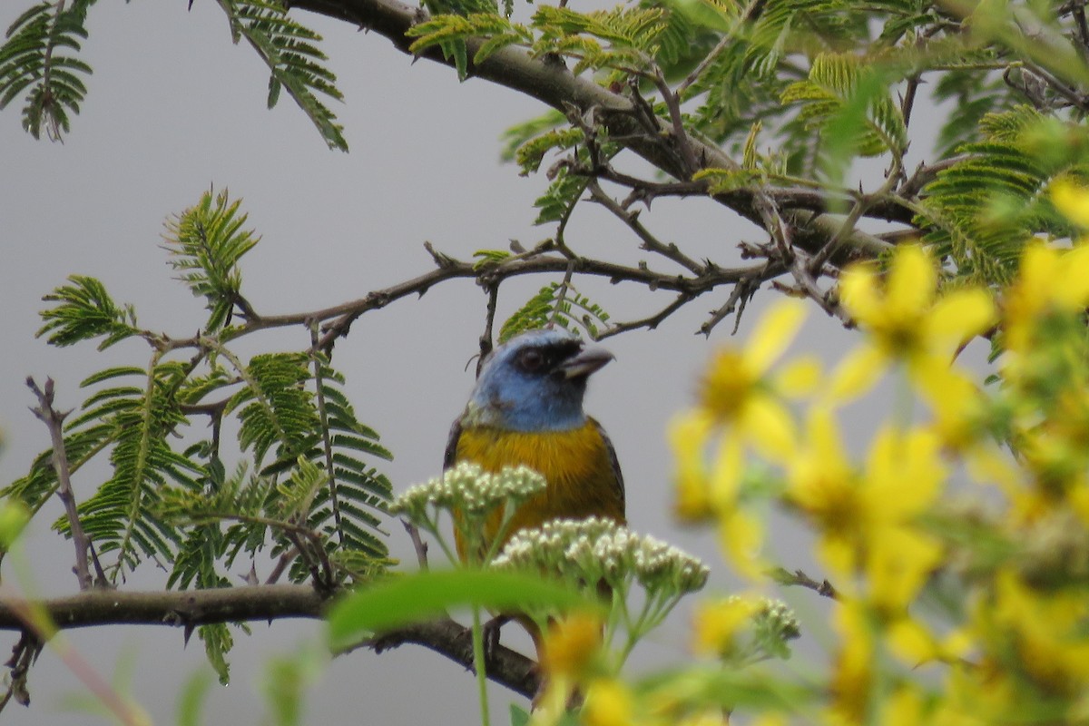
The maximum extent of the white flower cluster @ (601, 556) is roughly 0.064 m.
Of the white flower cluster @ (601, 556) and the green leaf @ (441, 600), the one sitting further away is the white flower cluster.
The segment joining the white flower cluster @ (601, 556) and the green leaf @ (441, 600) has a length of 0.169 m.
